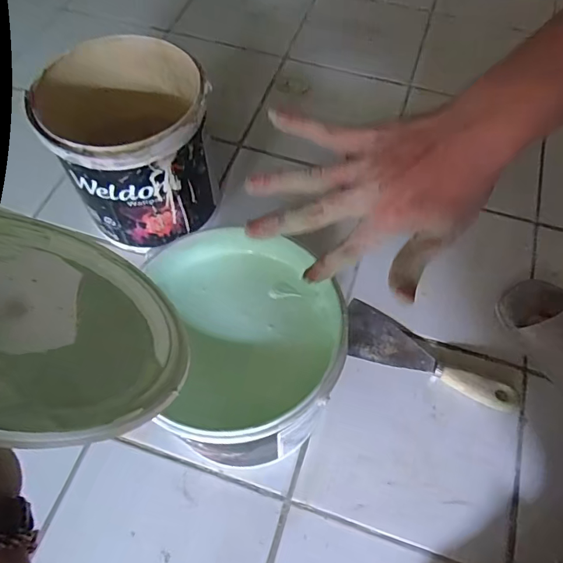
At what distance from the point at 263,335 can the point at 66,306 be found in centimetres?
16.9

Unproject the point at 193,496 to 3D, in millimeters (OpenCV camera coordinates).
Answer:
(-88, 215, 466)

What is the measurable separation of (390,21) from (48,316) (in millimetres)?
837

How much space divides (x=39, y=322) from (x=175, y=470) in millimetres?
279

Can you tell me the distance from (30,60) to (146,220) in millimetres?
1794

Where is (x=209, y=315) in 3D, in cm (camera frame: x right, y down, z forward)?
(-6.2, 3.0, 40.4)

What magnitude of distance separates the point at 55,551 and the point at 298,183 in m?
0.40

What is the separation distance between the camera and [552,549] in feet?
1.48

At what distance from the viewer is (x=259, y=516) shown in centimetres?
46.2

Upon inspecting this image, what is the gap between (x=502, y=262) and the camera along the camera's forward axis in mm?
646

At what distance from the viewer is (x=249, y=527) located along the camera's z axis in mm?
459

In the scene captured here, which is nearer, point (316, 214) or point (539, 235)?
point (316, 214)

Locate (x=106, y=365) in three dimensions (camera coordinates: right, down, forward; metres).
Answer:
(-0.094, 0.045, 0.249)

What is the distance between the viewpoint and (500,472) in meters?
0.48

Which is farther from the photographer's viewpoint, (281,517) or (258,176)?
(281,517)

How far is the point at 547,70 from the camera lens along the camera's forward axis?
262mm

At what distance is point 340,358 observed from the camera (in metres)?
0.35

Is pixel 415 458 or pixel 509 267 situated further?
pixel 509 267

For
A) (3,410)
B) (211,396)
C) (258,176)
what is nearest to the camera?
(3,410)

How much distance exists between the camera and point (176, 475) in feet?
1.54

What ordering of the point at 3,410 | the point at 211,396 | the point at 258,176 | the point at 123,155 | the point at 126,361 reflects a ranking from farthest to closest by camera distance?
the point at 123,155 > the point at 211,396 > the point at 258,176 > the point at 126,361 > the point at 3,410

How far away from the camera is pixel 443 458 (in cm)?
48.7

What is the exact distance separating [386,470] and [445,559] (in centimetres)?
9.2
